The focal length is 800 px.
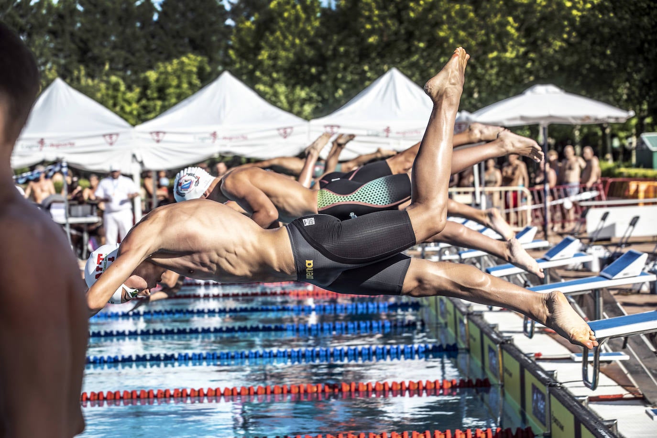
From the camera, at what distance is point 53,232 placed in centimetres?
142

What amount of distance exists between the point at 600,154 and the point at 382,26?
503 inches

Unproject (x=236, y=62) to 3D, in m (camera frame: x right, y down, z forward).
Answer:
(-5.04, -8.60, 43.94)

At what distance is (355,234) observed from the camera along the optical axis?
155 inches

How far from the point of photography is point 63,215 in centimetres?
1521

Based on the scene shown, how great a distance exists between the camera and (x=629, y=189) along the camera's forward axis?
18.9 meters

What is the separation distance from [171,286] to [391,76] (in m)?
11.4

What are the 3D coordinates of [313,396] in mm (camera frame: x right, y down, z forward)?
(-132, 1553, 6977)

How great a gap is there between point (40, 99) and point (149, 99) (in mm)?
24167

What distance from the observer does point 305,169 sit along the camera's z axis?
798 cm

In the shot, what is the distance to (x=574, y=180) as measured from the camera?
15.9 m

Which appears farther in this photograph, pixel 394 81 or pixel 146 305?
pixel 394 81

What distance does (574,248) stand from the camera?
7293 mm

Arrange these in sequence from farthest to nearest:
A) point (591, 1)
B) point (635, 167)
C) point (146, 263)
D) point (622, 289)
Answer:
point (635, 167) → point (591, 1) → point (622, 289) → point (146, 263)

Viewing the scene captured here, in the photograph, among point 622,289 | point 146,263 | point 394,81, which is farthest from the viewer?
point 394,81

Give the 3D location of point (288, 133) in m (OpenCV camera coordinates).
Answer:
(-0.72, -1.54, 14.43)

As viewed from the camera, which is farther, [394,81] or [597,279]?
[394,81]

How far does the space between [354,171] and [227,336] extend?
14.0 ft

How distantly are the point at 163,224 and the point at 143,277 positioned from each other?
47 cm

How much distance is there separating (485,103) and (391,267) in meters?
27.9

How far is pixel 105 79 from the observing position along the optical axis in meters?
51.4

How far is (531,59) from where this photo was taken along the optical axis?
3253 centimetres

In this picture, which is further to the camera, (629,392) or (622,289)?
(622,289)
